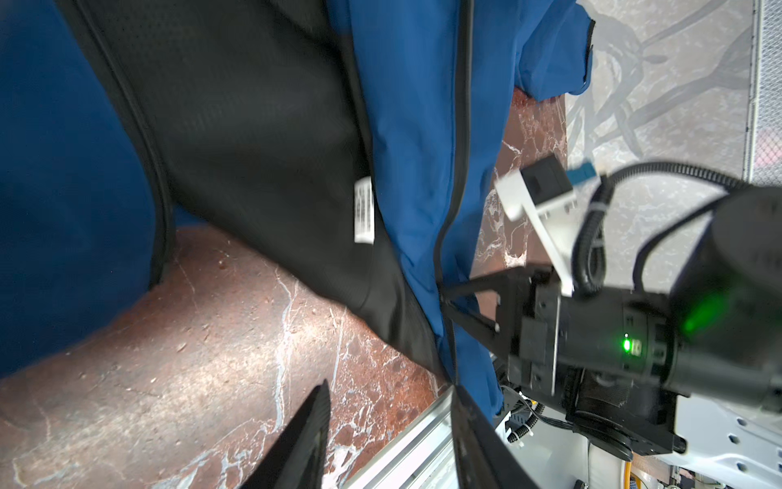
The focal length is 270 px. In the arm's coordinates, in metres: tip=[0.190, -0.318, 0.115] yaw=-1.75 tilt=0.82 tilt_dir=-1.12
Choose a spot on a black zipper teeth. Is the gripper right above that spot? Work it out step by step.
Black zipper teeth: pixel (164, 226)
Spot straight below the gripper: (276, 326)
Offset right in the image ~ -0.055 m
Offset up in the image ~ 0.058 m
Image right, in the arm's axes = (cos(yaw), sin(yaw)) = (cos(-1.75), sin(-1.75)) = (-0.178, -0.984)
Image up, in the arm's axes = (-sin(yaw), cos(yaw)) = (0.984, -0.178)
Move = offset right * image right + offset up * image up = -0.055 * (-0.178, -0.984) + 0.058 * (0.984, -0.178) = (0.067, 0.044) m
Goal = tip + move = (0.190, -0.318) + (0.067, 0.044) = (0.257, -0.274) m
Distance to move = sqrt(0.067**2 + 0.044**2) = 0.080 m
Lined up (within 0.02 m)? 0.080 >= 0.02, so no
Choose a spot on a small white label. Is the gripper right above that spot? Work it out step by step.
Small white label: pixel (365, 202)
Spot straight below the gripper: (276, 326)
Offset right in the image ~ 0.055 m
Offset up in the image ~ 0.075 m
Image right, in the arm's axes = (cos(yaw), sin(yaw)) = (cos(-1.75), sin(-1.75)) = (-0.178, -0.984)
Image up, in the arm's axes = (-sin(yaw), cos(yaw)) = (0.984, -0.178)
Move = offset right * image right + offset up * image up = 0.055 * (-0.178, -0.984) + 0.075 * (0.984, -0.178) = (0.064, -0.067) m
Goal = tip + move = (0.190, -0.318) + (0.064, -0.067) = (0.254, -0.385) m
Distance to move = sqrt(0.064**2 + (-0.067)**2) = 0.093 m
Lined up (within 0.02 m)? 0.093 >= 0.02, so no
